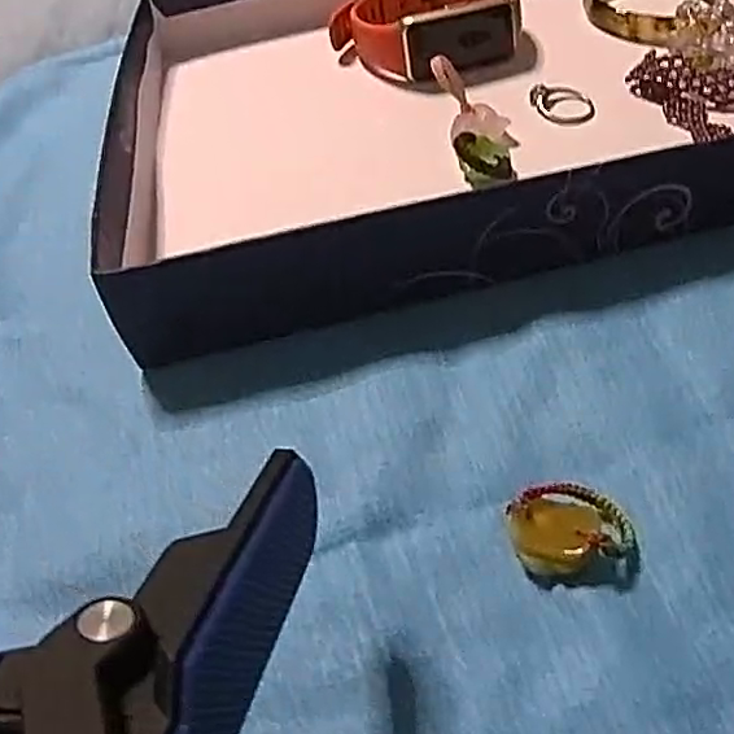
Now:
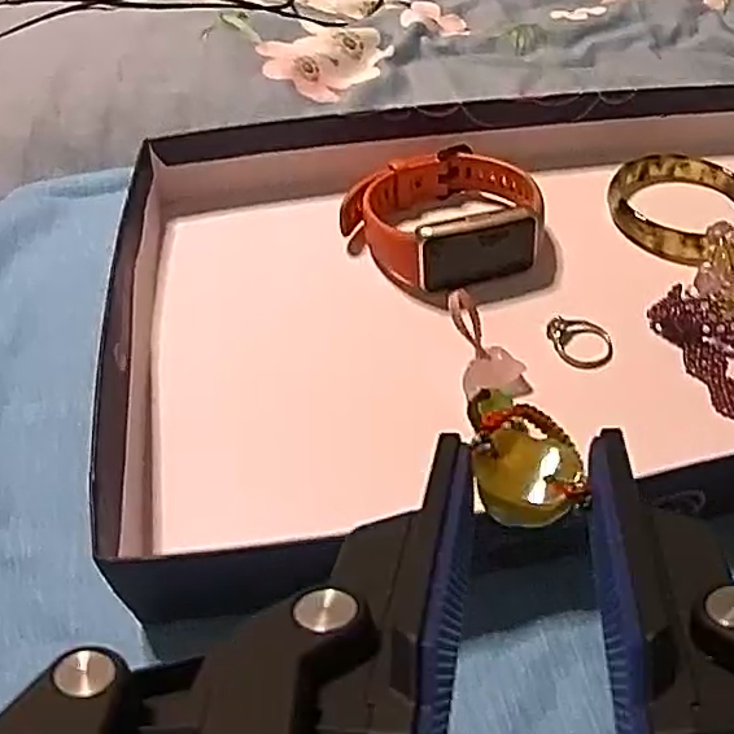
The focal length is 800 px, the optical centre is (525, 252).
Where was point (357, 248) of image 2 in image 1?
[348, 60]
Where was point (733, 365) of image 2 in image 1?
[713, 115]
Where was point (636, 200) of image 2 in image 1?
[609, 0]
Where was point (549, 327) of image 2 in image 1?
[531, 94]
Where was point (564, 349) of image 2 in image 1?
[547, 111]
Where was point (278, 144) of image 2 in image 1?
out of view
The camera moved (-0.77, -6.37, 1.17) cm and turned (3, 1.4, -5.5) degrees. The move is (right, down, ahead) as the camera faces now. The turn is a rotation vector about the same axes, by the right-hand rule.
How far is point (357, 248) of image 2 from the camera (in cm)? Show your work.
Same point in image 1: (348, 60)
Lens distortion: too large to triangulate
Depth ≈ 28.9 cm
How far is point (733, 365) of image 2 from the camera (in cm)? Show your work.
Same point in image 1: (713, 115)
Lens distortion: small
With the camera's turn undone = (713, 115) rotated by (-3, -1.4, 5.5) degrees = (701, 176)
Disparity in y = 176 − 365 = -189 px
Pixels from centre = 176 − 252 = -76 px
Depth = (focal length × move down − pixels from centre × move ahead) ÷ disparity = (800 × (-6.37) − (-76) × 1.17) ÷ (-189) = (-5096 − (-88.92)) ÷ (-189) = -5007.08 ÷ (-189) = 26.5 cm
